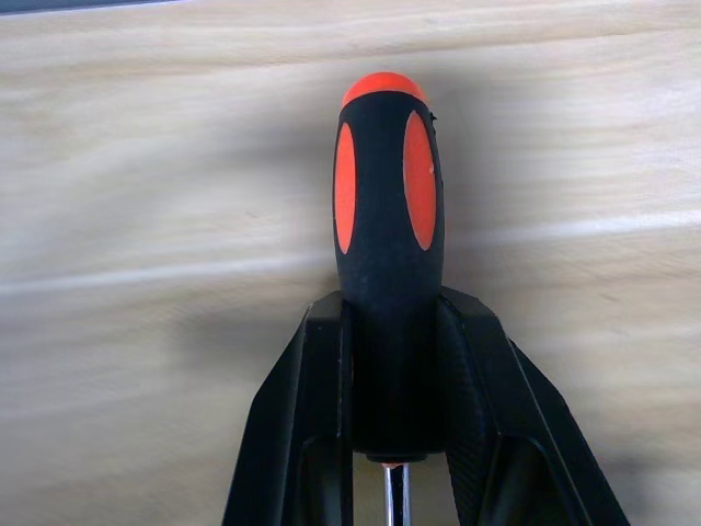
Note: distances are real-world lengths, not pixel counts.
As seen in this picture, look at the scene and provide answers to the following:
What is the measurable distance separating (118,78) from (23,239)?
59 mm

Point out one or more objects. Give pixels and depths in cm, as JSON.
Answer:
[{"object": "orange-and-black-handled screwdriver", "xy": [388, 219], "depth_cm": 8.8}]

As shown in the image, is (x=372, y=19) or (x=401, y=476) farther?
(x=372, y=19)

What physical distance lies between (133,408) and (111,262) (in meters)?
0.039

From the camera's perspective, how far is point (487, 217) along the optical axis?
0.388 ft

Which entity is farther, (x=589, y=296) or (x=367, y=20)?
(x=367, y=20)

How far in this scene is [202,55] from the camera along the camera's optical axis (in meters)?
0.141

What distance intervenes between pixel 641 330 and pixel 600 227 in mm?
29

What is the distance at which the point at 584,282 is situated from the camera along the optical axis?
112 mm

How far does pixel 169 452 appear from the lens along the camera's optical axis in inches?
3.85

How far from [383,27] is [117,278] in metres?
0.116

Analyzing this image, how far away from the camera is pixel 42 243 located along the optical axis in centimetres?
11.7

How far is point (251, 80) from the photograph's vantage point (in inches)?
5.33

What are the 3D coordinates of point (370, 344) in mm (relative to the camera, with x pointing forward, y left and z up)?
(85, -5, -16)

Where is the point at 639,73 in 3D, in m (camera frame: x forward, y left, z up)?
(0.134, -0.092, 0.060)

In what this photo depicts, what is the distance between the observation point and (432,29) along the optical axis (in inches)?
5.67

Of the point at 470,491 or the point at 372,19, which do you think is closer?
the point at 470,491

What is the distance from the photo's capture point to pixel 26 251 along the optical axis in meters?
0.116
